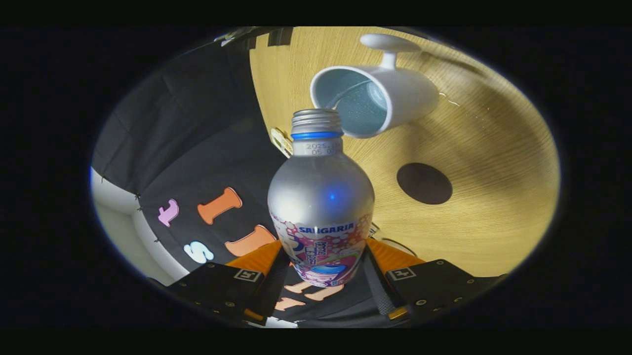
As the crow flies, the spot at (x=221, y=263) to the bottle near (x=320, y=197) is 739 millimeters.
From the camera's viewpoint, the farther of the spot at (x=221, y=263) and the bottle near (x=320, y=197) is the spot at (x=221, y=263).
